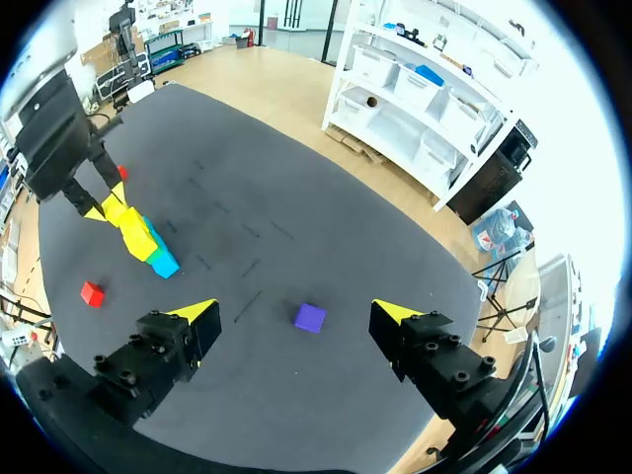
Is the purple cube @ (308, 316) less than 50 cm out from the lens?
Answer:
yes
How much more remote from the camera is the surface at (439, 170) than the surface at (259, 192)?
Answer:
The gap is 83.4 cm.
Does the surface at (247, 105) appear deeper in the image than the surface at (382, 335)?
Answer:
yes
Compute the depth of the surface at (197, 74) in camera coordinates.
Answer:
Somewhere near 196.6 cm.
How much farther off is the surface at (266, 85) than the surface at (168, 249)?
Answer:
Roughly 159.4 cm farther from the camera.
